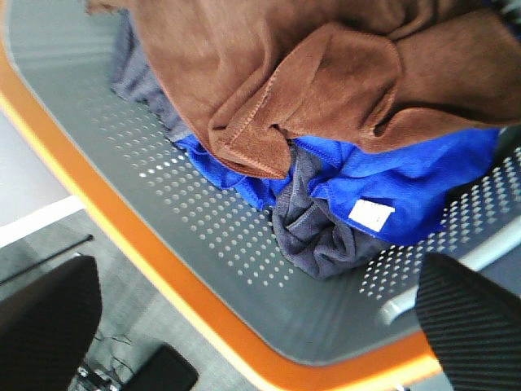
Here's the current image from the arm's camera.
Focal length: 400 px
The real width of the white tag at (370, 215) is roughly 2.6 centimetres.
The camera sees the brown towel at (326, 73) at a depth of 28.1 centimetres.
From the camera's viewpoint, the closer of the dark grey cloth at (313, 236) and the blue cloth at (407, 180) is the blue cloth.
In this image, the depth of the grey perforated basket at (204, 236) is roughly 32.4 centimetres.
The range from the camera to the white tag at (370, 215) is 32.2 centimetres.
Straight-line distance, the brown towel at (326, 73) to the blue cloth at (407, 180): 10.2 centimetres.
